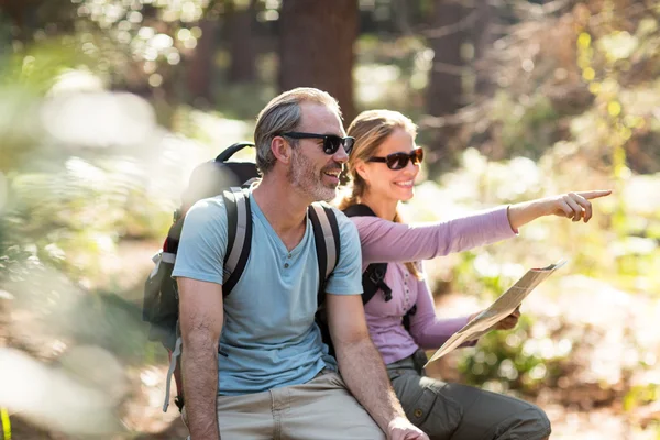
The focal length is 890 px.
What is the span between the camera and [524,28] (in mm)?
10484

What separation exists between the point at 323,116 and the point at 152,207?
12.5 ft

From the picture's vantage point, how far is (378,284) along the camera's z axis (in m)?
3.70

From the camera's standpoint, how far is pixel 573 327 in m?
7.42

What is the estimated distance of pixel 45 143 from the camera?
385 cm

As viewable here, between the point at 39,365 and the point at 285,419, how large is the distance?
106 centimetres

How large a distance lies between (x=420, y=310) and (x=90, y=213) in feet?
6.00

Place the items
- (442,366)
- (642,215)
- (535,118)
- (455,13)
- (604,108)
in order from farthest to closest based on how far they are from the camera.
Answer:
1. (455,13)
2. (535,118)
3. (642,215)
4. (604,108)
5. (442,366)

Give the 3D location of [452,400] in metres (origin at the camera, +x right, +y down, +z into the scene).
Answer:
(0.49, 0.72, 3.55)

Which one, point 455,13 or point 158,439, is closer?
point 158,439

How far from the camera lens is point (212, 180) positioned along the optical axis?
3.50 metres

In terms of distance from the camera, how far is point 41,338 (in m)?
3.58

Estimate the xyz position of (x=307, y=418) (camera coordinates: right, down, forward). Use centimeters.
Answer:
(-8, 72, 323)

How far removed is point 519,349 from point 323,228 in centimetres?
398

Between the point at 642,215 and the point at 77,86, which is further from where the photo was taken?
the point at 642,215

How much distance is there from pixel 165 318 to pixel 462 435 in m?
1.26

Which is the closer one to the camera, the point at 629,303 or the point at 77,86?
the point at 77,86

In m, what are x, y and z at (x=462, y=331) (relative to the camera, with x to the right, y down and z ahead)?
(0.48, 0.41, 3.25)

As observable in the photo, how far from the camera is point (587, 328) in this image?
745 centimetres

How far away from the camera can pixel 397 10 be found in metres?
17.4

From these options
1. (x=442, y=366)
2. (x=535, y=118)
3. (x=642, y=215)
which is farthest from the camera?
(x=535, y=118)

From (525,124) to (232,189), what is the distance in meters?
11.7

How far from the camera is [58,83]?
15.5ft
